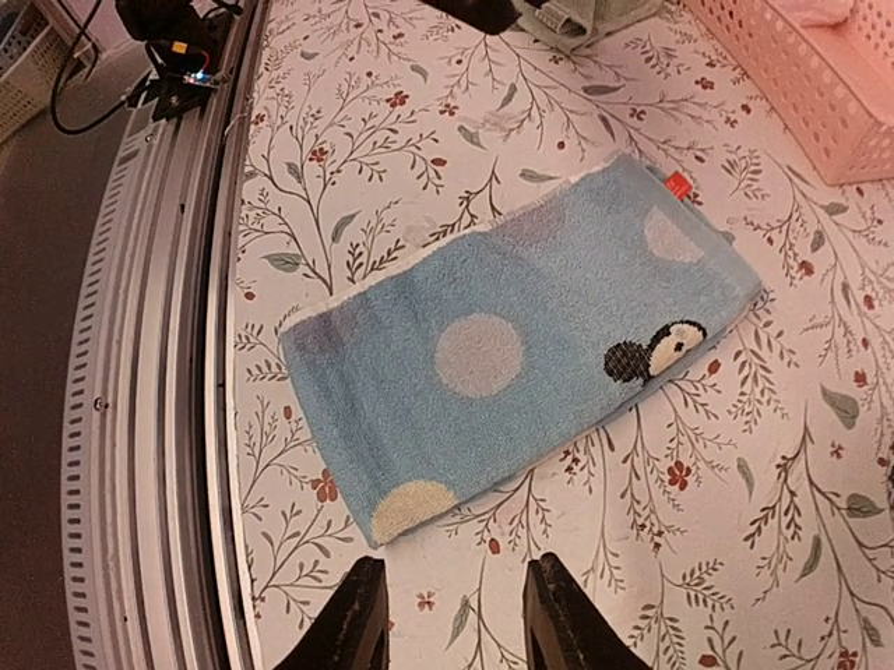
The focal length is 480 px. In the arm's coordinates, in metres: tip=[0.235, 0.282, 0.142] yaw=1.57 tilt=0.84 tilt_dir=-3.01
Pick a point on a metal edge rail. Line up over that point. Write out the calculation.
Metal edge rail: at (147, 578)
Where the gripper would land: (497, 542)
Gap right in the image ≈ -0.220 m
Gap up in the image ≈ -0.039 m
Image right, in the arm's axes = (cos(yaw), sin(yaw)) = (cos(1.57), sin(1.57)) = (0.001, 1.000)
Image up, in the arm's axes = (-sin(yaw), cos(yaw)) = (-1.000, 0.001)
Move = gap right × image right + gap up × image up = -0.220 × (0.001, 1.000) + (-0.039) × (-1.000, 0.001) = (0.039, -0.220) m
New position = tip + move = (0.235, 0.282) + (0.039, -0.220) = (0.274, 0.062) m
Distance to move = √(0.039² + (-0.220)²) = 0.223 m
Lined up before the move (within 0.02 m)? 0.223 ≥ 0.02, so no
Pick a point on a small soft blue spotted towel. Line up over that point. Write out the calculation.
Small soft blue spotted towel: at (442, 377)
Where the gripper would land: (497, 542)
Gap right in the image ≈ -0.024 m
Gap up in the image ≈ 0.085 m
Image right, in the arm's axes = (cos(yaw), sin(yaw)) = (cos(1.57), sin(1.57)) = (0.001, 1.000)
Image up, in the arm's axes = (-sin(yaw), cos(yaw)) = (-1.000, 0.001)
Move = gap right × image right + gap up × image up = -0.024 × (0.001, 1.000) + 0.085 × (-1.000, 0.001) = (-0.085, -0.024) m
New position = tip + move = (0.235, 0.282) + (-0.085, -0.024) = (0.150, 0.258) m
Distance to move = √((-0.085)² + (-0.024)²) = 0.088 m
Lined up before the move (within 0.02 m)? 0.088 ≥ 0.02, so no
